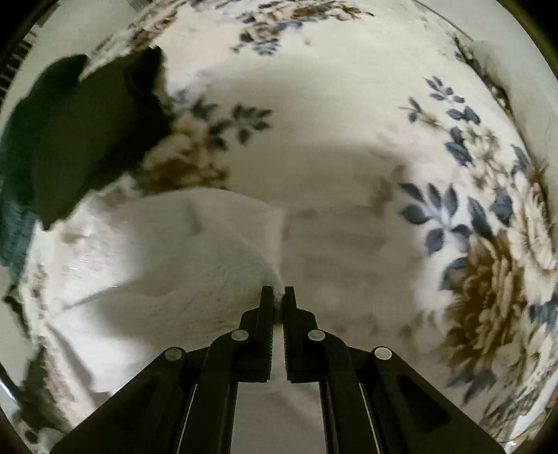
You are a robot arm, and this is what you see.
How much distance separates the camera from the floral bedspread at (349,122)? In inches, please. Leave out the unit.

4.9

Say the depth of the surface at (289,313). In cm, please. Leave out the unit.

9.0

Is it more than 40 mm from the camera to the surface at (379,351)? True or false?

True.

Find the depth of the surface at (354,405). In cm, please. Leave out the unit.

4.0

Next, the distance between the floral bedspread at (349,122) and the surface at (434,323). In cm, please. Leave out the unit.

14.5

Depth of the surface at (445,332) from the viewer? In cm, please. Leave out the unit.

9.8

